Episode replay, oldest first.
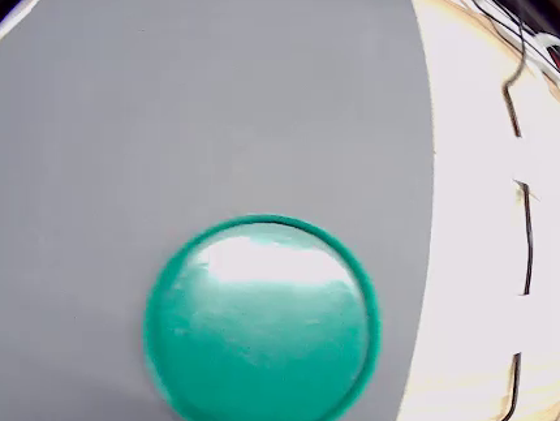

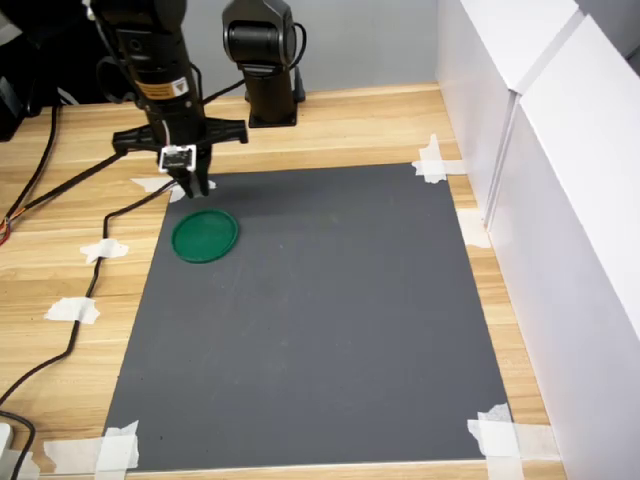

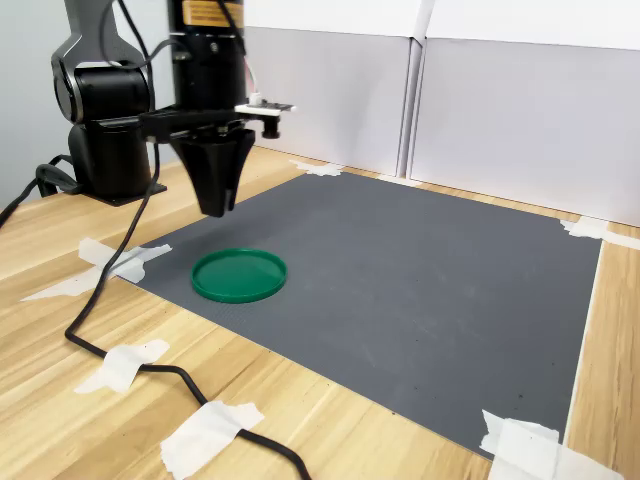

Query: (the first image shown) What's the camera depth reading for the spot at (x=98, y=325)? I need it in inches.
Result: about 4.8in
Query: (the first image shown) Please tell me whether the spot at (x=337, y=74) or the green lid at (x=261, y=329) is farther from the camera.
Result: the spot at (x=337, y=74)
